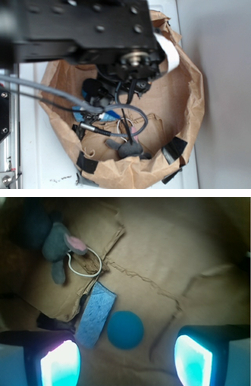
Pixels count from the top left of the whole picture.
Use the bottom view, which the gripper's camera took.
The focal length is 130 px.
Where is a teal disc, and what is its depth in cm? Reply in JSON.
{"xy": [126, 329], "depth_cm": 16.1}
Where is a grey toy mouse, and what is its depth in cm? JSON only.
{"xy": [59, 242], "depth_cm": 12.2}
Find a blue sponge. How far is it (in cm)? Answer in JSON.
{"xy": [95, 313], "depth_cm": 14.0}
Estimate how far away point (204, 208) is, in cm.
12.4
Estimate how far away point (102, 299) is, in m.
0.14
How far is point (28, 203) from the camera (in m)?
0.10
